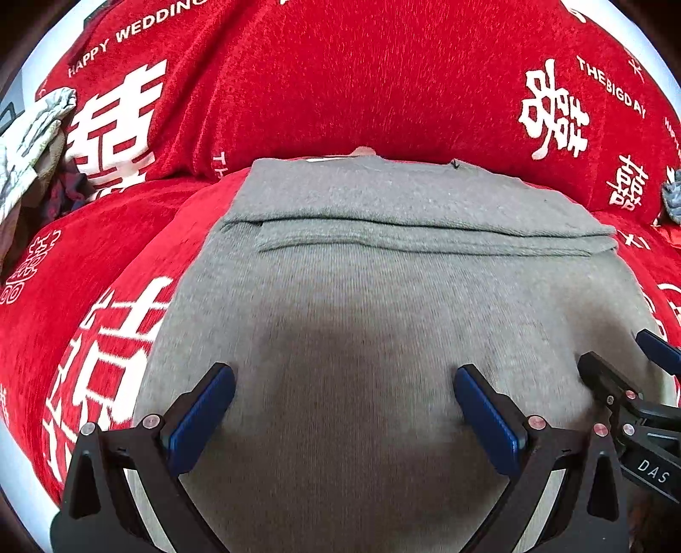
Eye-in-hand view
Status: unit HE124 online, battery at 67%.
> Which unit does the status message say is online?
Unit HE124
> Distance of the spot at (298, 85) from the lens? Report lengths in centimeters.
about 28.3 centimeters
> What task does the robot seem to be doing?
It seems to be folding or handling a piece of clothing.
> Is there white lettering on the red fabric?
Yes, the red fabric has white lettering on it.
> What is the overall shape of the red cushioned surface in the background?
It has a broad, rounded shape with a curved top edge.
